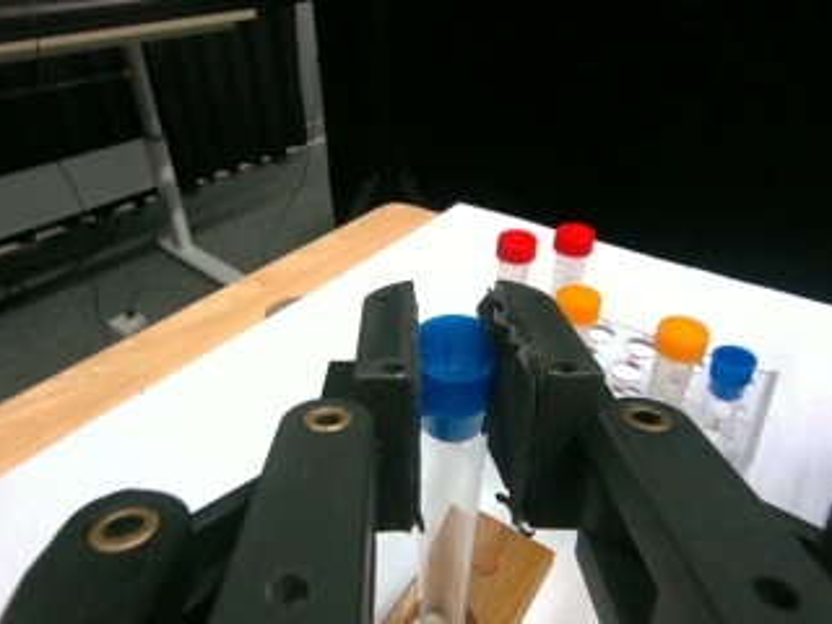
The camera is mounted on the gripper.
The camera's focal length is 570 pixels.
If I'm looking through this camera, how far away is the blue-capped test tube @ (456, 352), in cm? 9 cm
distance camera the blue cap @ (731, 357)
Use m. 0.23 m
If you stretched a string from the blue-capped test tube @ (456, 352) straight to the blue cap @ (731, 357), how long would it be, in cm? 19 cm
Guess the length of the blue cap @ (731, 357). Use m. 0.02 m
